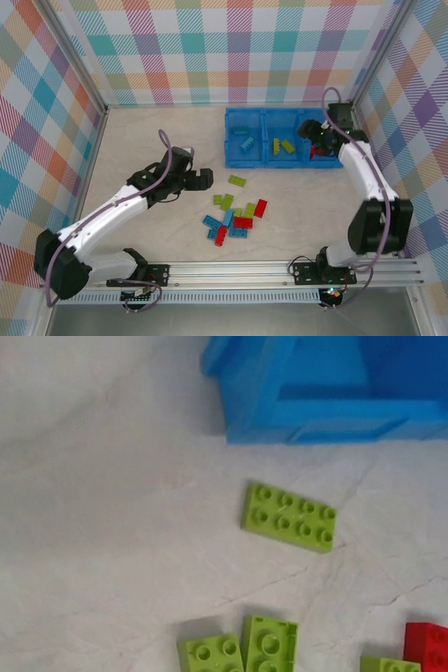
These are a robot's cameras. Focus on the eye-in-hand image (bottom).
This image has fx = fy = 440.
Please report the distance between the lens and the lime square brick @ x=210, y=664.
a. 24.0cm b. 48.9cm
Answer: a.
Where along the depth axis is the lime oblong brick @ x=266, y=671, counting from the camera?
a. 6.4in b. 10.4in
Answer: b.
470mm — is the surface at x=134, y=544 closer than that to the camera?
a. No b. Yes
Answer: b.
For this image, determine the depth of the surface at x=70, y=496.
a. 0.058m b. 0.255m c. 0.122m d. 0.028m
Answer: b.
